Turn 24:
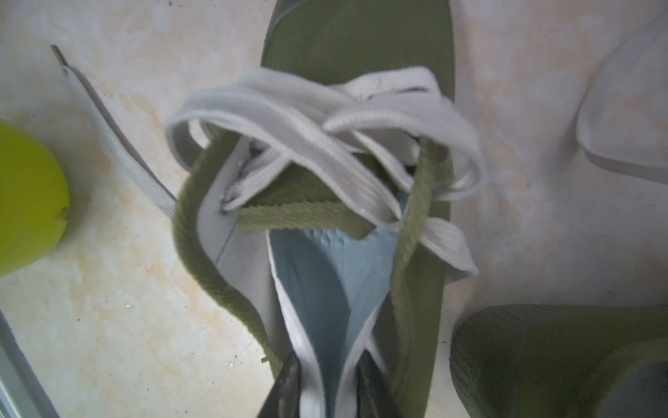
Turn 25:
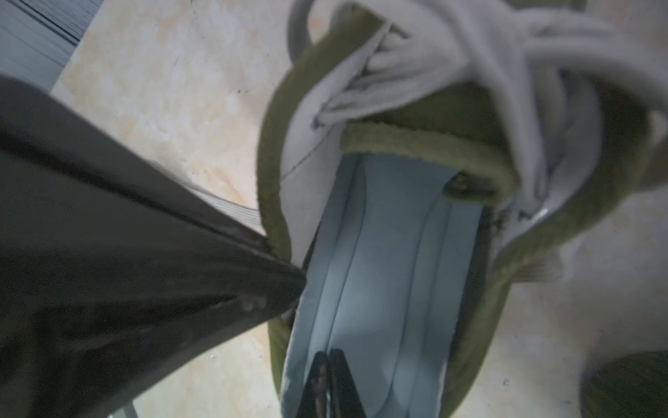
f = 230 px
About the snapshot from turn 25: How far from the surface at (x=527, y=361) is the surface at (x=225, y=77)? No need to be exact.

277 mm

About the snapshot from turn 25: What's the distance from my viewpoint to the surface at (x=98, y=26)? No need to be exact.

265 mm

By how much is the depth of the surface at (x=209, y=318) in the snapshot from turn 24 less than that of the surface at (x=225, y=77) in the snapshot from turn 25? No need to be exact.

27 mm

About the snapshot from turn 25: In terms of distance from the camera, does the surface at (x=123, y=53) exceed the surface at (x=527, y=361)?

yes

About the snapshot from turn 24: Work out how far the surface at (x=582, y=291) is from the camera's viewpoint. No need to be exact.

139 mm

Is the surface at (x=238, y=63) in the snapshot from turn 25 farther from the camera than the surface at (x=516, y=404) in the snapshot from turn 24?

yes

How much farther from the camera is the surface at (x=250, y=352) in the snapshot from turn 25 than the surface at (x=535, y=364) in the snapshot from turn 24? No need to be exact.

82 mm

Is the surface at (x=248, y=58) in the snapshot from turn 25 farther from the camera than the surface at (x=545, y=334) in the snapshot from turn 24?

yes

